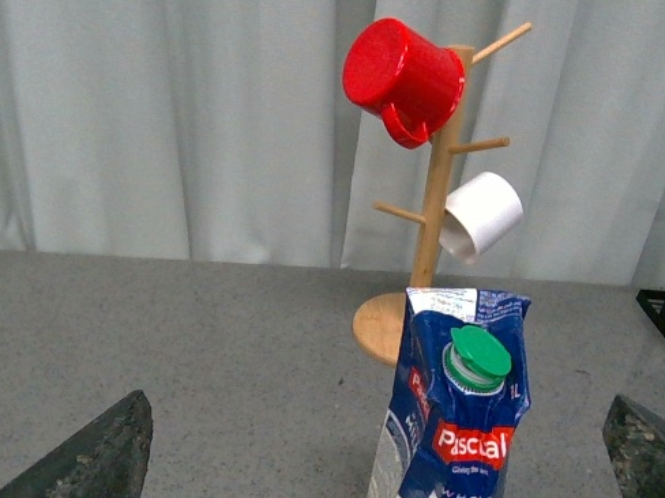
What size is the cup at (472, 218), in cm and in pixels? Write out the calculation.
Actual size ~ 8.6 cm
Edge pixels: (442, 246), (509, 185)
Size in pixels = sqrt((509 - 442)**2 + (246 - 185)**2) = 91 px
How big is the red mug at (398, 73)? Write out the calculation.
Actual size ~ 9.2 cm
Edge pixels: (358, 38), (448, 117)
Size in pixels = sqrt((448 - 358)**2 + (117 - 38)**2) = 120 px
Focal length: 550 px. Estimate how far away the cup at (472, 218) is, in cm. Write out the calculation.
Distance = focal length * actual size / size in pixels = 550 * 8.6 / 91 = 52.0 cm
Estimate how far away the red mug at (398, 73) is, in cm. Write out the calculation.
Distance = focal length * actual size / size in pixels = 550 * 9.2 / 120 = 42.2 cm
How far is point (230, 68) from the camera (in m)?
0.585
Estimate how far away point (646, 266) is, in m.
0.724
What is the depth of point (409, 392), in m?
0.303
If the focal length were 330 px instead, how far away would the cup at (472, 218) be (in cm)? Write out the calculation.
Distance = focal length * actual size / size in pixels = 330 * 8.6 / 91 = 31.2 cm
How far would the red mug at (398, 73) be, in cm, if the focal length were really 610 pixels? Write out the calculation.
Distance = focal length * actual size / size in pixels = 610 * 9.2 / 120 = 46.8 cm
